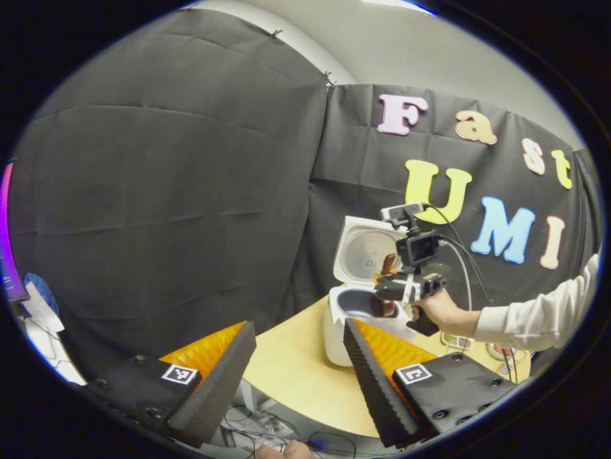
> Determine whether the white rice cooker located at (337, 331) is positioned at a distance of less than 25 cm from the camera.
no
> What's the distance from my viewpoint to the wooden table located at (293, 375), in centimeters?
42.3 cm
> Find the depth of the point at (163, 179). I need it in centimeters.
54.2 cm
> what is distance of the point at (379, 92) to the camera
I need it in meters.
1.029 m
